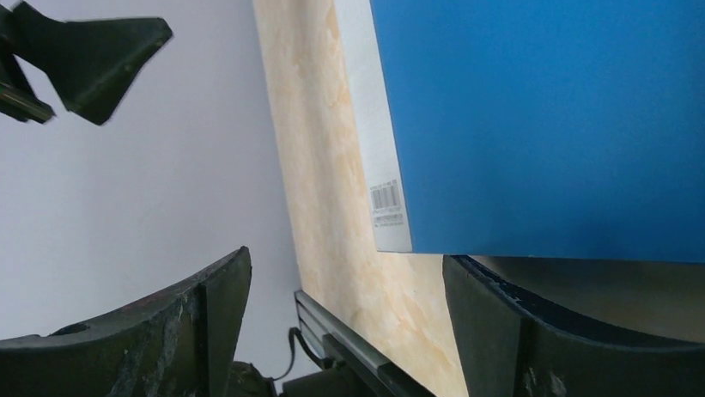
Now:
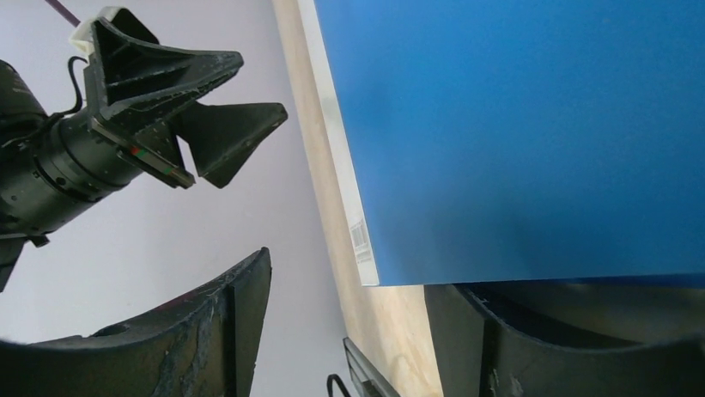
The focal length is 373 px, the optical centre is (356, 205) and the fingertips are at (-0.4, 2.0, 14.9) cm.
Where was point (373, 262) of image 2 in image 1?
[407, 227]
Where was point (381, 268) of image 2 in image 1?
[417, 234]
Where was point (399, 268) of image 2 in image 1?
[438, 235]
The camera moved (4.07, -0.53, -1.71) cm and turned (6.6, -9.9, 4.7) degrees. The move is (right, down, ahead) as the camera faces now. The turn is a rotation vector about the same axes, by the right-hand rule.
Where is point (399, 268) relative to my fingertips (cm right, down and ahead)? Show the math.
Match in image 1: (438, 235)
Lens distortion: small
Without the rotation = (438, 235) rotated by (-6.6, 9.9, -4.7) degrees = (515, 272)
Parallax in x = 515 - 399 = 116 px
Pixels from centre = 515 - 356 = 159 px
Depth = (focal length * move right - pixels from centre * move ahead) / parallax = (373 * 4.07 - 159 * (-1.71)) / 116 = (1518.11 - (-271.89)) / 116 = 1790 / 116 = 15.4 cm
Right of the camera = (x - centre x) * depth / focal length = (399 - 356) * 15.4 / 373 = 1.8 cm
Down from the camera = (y - centre y) * depth / focal length = (268 - 205) * 15.4 / 373 = 2.6 cm
From the fingertips = (right, down, depth) - fingertips = (1.8, 2.6, 15.4) - (-0.4, 2.0, 14.9) = (2.2, 0.6, 0.5) cm
Between the fingers? maybe
